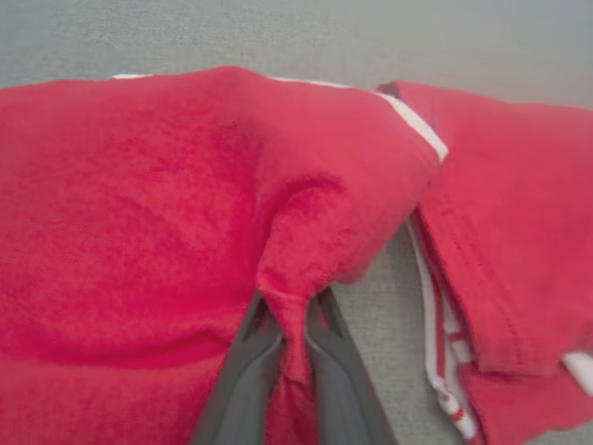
Question: Could you estimate how far the spot at pixel [42, 45] is from the camera? (in inches) Tell me briefly.
Answer: Seen from the camera, the spot at pixel [42, 45] lies at a depth of 9.0 inches.

Question: Could you estimate how far the spot at pixel [502, 186] is from the camera? (in inches) Tell me briefly.
Answer: The spot at pixel [502, 186] sits 6.1 inches from the camera.

Question: What distance separates the spot at pixel [560, 10] from the camera? (in inches) Tell me briefly.
Answer: The spot at pixel [560, 10] is at a depth of 24.3 inches.

Question: Guess how far the spot at pixel [187, 34] is from the lens. (in inches) Tell me briefly.
Answer: The distance from the camera to the spot at pixel [187, 34] is 10.1 inches.

Question: Check whether the distance from the camera to the spot at pixel [531, 71] is below 6 inches. Reply YES or NO.
Answer: NO.

